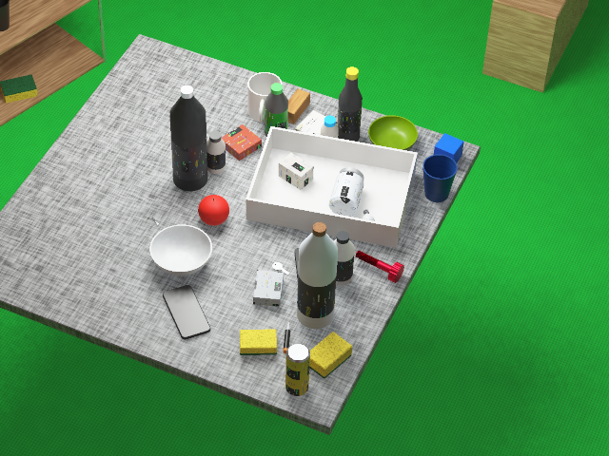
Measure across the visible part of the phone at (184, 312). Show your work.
Actual span ≈ 7.0 cm
Edge pixels: (172, 318), (199, 306)
Apparent span = √((199 − 172)² + (318 − 306)²) = 30 px
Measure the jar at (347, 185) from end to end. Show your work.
Actual span ≈ 12.2 cm
Edge pixels: (340, 214), (353, 168)
Apparent span = √((353 − 340)² + (214 − 168)²) = 48 px
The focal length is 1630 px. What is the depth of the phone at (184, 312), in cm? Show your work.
Distance from the camera = focal length × actual span ÷ apparent span = 1630 × 7.0 ÷ 30 = 380.3 cm
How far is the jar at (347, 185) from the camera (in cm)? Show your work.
Distance from the camera = focal length × actual span ÷ apparent span = 1630 × 12.2 ÷ 48 = 414.3 cm
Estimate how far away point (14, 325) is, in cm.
463.5
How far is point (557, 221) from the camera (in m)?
4.95
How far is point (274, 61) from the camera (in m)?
5.39
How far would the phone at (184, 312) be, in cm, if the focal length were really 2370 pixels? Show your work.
Distance from the camera = focal length × actual span ÷ apparent span = 2370 × 7.0 ÷ 30 = 553.0 cm
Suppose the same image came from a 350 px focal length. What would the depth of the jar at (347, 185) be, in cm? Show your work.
Distance from the camera = focal length × actual span ÷ apparent span = 350 × 12.2 ÷ 48 = 89.0 cm
